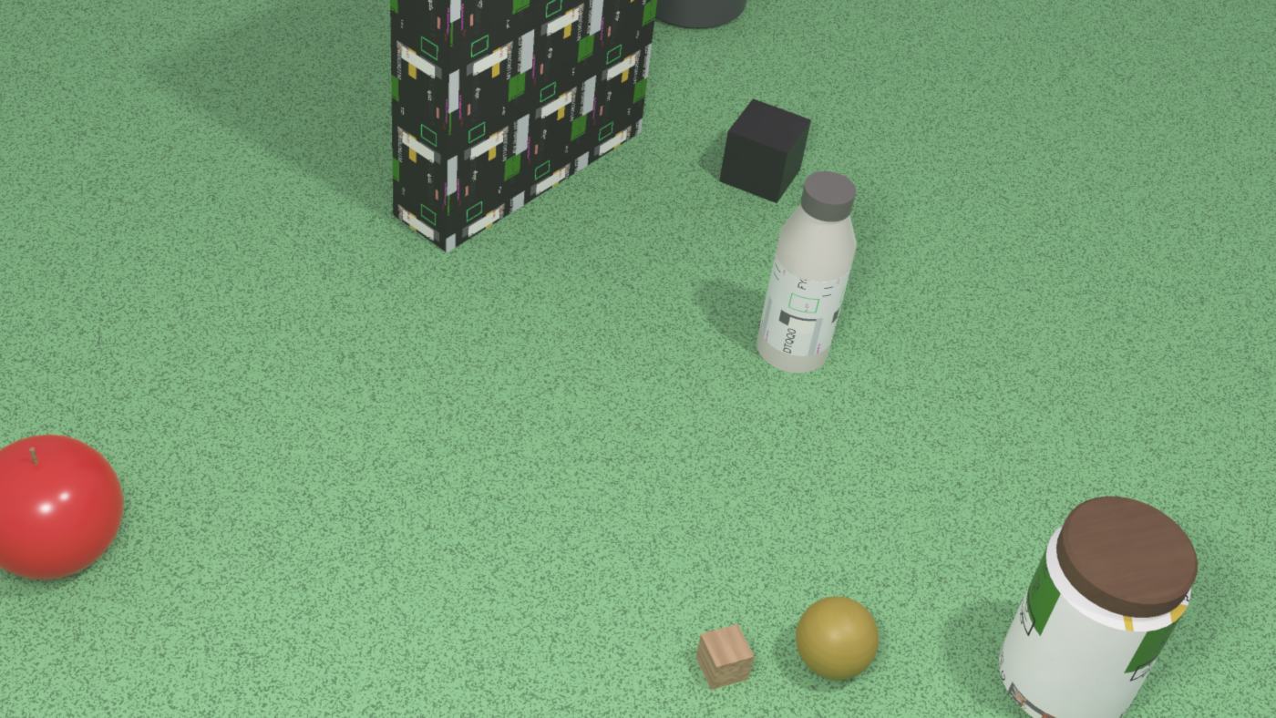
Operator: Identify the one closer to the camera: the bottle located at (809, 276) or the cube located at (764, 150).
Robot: bottle
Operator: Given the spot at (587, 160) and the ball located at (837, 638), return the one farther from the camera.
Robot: spot at (587, 160)
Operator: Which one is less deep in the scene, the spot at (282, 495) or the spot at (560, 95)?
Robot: spot at (282, 495)
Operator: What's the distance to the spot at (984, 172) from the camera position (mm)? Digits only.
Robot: 1150
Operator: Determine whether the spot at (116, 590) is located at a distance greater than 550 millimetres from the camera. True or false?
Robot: True.
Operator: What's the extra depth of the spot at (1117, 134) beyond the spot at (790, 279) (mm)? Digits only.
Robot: 262
